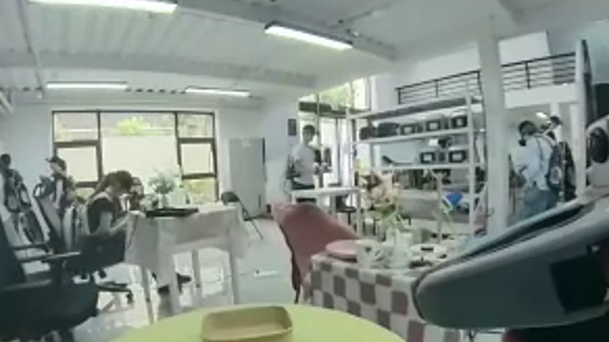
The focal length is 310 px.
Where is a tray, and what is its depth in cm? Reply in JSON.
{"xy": [253, 324], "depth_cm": 62.1}
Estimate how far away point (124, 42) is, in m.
3.769
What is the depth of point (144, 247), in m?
2.152
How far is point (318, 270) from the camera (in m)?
1.315
